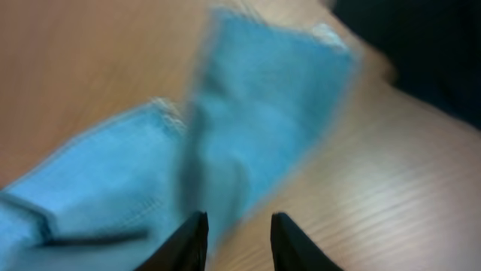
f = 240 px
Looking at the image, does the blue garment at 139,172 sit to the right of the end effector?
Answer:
No
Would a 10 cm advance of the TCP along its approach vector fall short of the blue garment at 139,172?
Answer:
Yes
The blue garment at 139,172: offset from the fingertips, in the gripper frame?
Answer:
13.4 cm left, 11.2 cm down, 20.4 cm forward
